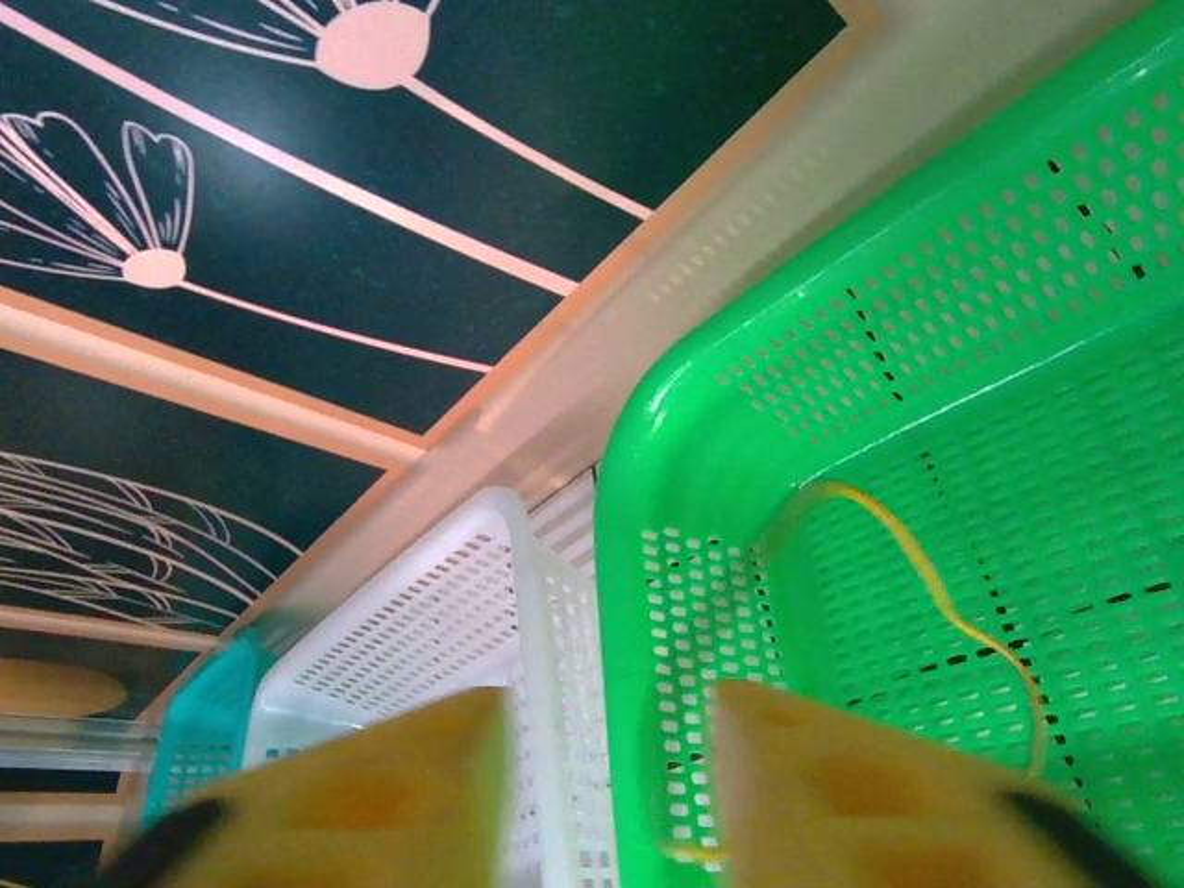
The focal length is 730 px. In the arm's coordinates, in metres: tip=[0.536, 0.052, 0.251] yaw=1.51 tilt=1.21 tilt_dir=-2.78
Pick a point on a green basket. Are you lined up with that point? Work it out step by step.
Green basket: pixel (968, 356)
Going straight down, the gripper lands at: (1159, 822)
Error right in the picture ≈ 0.003 m
Error up in the picture ≈ 0.163 m
Picture right, in the arm's axes = (cos(yaw), sin(yaw)) = (cos(1.51), sin(1.51)) = (0.061, 0.998)
Picture up, in the arm's axes = (-sin(yaw), cos(yaw)) = (-0.998, 0.061)
Move = error right · picture right + error up · picture up = 0.003 · (0.061, 0.998) + 0.163 · (-0.998, 0.061) = (-0.162, 0.013) m
New position = tip + move = (0.536, 0.052) + (-0.162, 0.013) = (0.374, 0.065) m
Length of the move = √((-0.162)² + 0.013²) = 0.163 m
Lined up (within 0.02 m)? 0.163 ≥ 0.02, so no
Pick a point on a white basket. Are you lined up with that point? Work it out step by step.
White basket: pixel (426, 633)
Going straight down, the gripper lands at: (1159, 822)
Error right in the picture ≈ -0.361 m
Error up in the picture ≈ 0.137 m
Picture right, in the arm's axes = (cos(yaw), sin(yaw)) = (cos(1.51), sin(1.51)) = (0.061, 0.998)
Picture up, in the arm's axes = (-sin(yaw), cos(yaw)) = (-0.998, 0.061)
Move = error right · picture right + error up · picture up = -0.361 · (0.061, 0.998) + 0.137 · (-0.998, 0.061) = (-0.159, -0.352) m
New position = tip + move = (0.536, 0.052) + (-0.159, -0.352) = (0.377, -0.300) m
Length of the move = √((-0.159)² + (-0.352)²) = 0.386 m
Lined up (within 0.02 m)? 0.386 ≥ 0.02, so no
